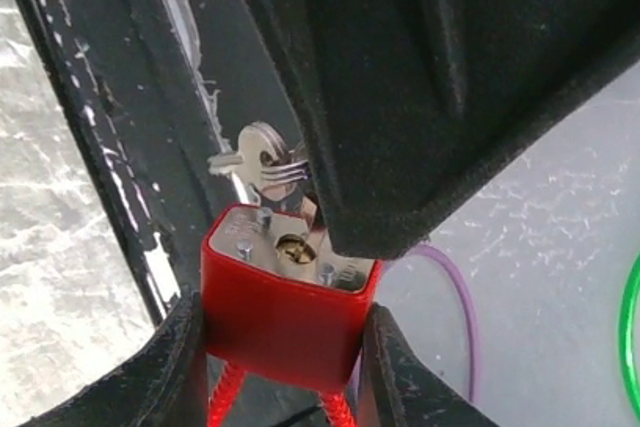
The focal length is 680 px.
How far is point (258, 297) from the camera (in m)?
0.126
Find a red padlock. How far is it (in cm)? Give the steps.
Location: (286, 292)
Edges: (201, 273), (365, 321)
Apparent span = sqrt((365 - 201)**2 + (321 - 273)**2) = 171 px
True span ~ 3.2 cm
Distance = focal length * true span / apparent span = 680 * 3.2 / 171 = 12.7 cm
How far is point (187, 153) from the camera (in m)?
0.377
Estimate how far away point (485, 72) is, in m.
0.085
